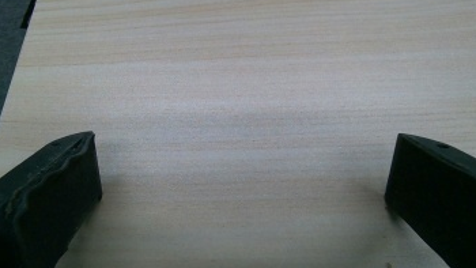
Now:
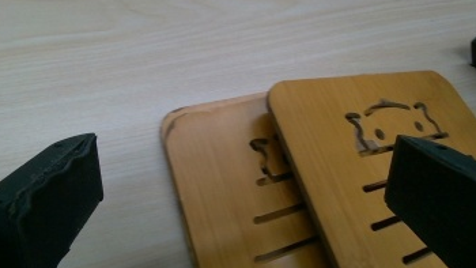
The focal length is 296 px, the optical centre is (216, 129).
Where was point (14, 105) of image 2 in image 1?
[306, 56]
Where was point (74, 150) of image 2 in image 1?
on the gripper
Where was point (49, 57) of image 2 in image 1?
[335, 8]
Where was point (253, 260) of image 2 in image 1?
out of view
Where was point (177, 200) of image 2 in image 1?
out of view
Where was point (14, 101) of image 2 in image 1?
[305, 52]
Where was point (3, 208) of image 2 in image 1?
on the gripper
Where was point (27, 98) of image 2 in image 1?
[320, 51]
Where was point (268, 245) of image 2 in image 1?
out of view
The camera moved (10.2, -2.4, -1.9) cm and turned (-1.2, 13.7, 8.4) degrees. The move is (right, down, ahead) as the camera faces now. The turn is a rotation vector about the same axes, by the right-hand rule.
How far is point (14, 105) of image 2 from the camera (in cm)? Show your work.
Same point in image 1: (306, 56)
Lens distortion: small
With the camera's turn undone = (306, 56) rotated by (1.2, -13.7, -8.4) degrees = (222, 45)
Parallax in x = 222 - 14 = 208 px
Pixels from centre = 222 - 216 = 6 px
Depth = (focal length · move right - pixels from centre · move ahead) / parallax = (296 · 10.2 - 6 · (-1.9)) / 208 = (3019.2 - (-11.4)) / 208 = 3030.6 / 208 = 14.6 cm
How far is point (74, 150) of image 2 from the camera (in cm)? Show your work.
Same point in image 1: it moves with the camera, so can't triangulate
Depth by eye ≈ 7.5 cm
